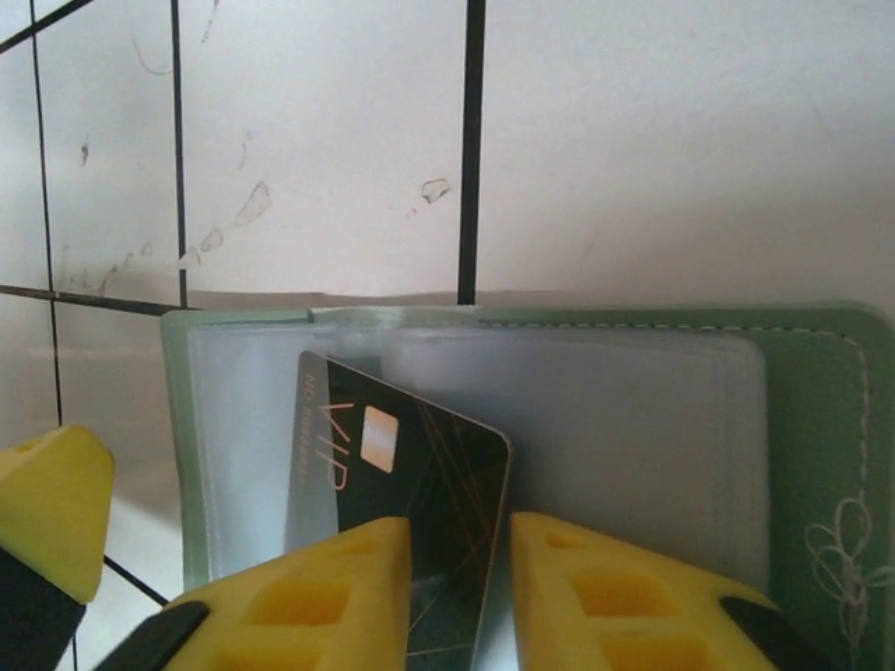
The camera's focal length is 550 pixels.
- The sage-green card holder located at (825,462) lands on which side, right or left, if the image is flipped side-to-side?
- Left
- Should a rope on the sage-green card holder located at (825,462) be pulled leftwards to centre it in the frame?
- Yes
